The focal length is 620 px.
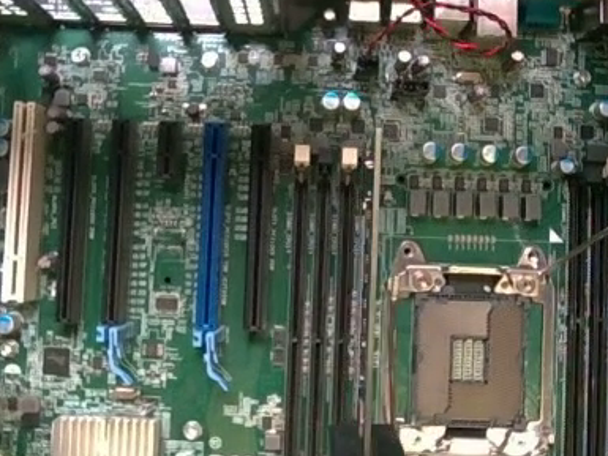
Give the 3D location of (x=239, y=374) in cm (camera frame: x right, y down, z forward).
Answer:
(-2.9, 6.5, 27.7)

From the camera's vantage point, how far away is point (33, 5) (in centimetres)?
25.8

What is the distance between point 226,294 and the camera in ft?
0.912

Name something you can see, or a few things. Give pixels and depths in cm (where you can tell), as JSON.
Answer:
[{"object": "ram", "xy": [375, 267]}, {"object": "open CPU socket", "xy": [466, 352], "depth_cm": 27.7}]

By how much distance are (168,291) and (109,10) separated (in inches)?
4.87

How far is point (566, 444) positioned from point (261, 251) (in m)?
0.159

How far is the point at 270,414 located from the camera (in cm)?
27.7

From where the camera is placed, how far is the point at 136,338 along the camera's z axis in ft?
0.911

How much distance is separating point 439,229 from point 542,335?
66 millimetres

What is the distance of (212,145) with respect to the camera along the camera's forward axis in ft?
0.894

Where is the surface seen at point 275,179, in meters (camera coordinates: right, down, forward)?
(-0.013, -0.022, 0.280)

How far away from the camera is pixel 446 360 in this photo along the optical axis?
0.275 meters

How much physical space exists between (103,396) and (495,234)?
0.189 m

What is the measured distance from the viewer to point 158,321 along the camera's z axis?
0.278 meters

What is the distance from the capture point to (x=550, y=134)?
0.918ft
